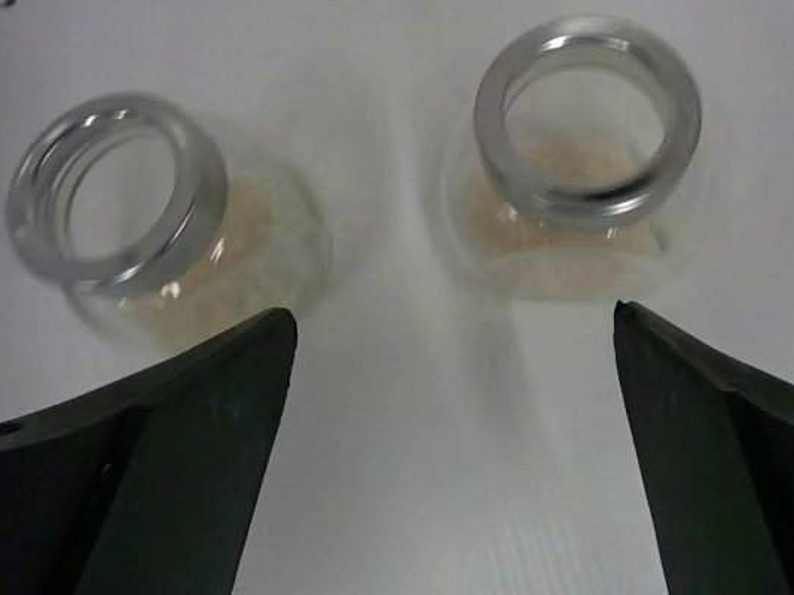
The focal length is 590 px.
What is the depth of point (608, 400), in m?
0.251
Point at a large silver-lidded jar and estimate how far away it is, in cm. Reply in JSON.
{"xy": [211, 246], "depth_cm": 19.3}
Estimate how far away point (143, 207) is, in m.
0.304
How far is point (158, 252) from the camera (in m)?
0.181
